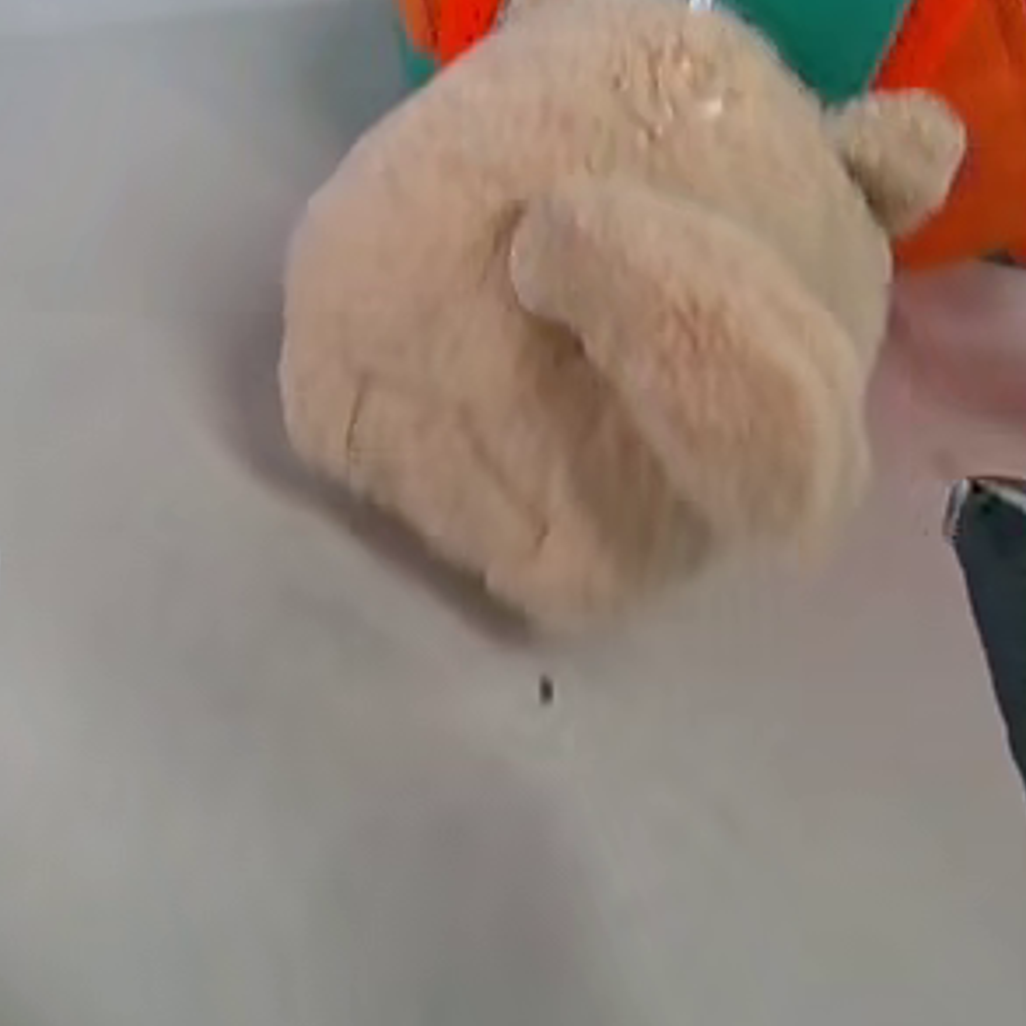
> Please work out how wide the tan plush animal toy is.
6.7 cm.
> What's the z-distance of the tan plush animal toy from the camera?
14.7 cm.
